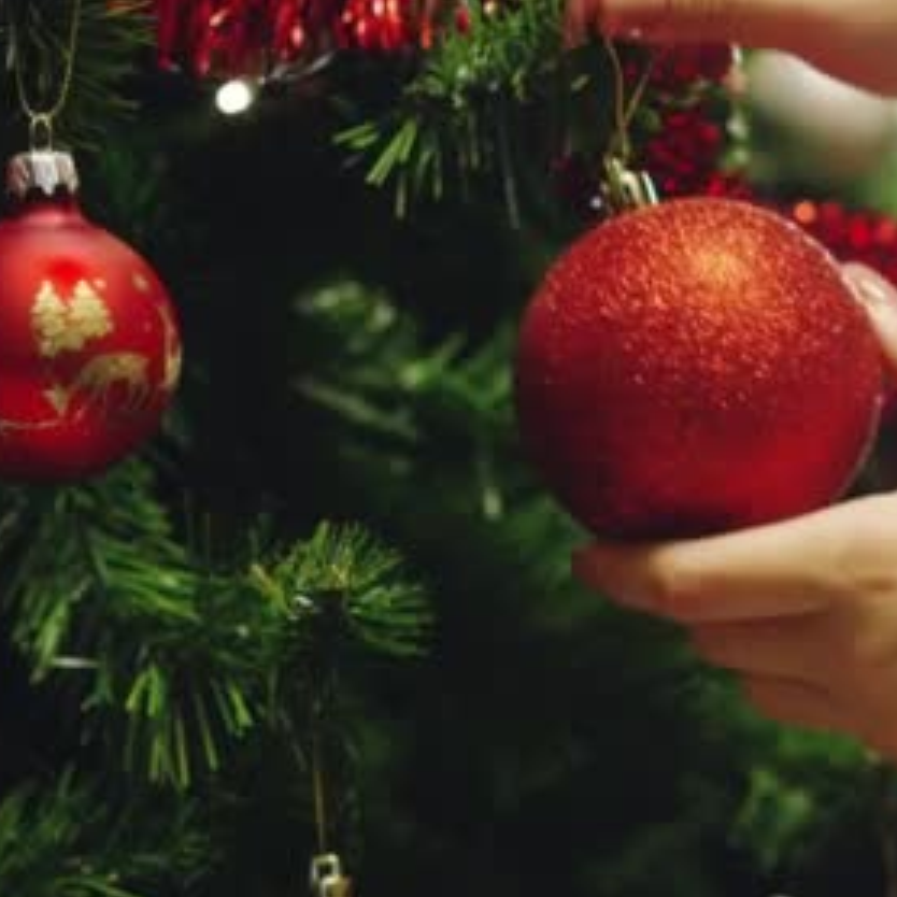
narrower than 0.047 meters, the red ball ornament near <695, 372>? No.
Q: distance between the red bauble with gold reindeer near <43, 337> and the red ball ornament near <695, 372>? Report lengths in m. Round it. About 0.14 meters.
